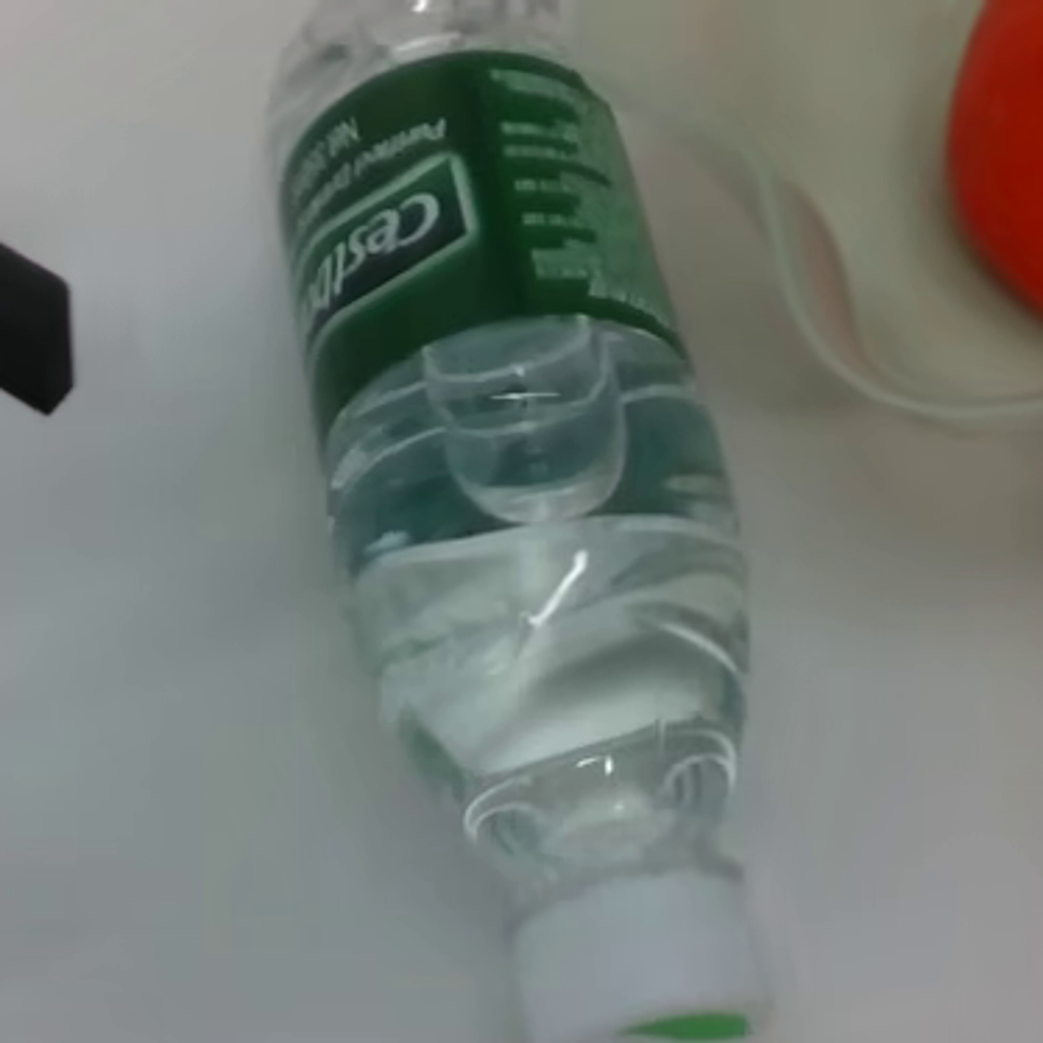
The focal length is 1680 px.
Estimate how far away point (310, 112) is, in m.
0.28
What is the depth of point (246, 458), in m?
0.31
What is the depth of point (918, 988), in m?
0.25
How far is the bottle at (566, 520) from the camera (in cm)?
24.1
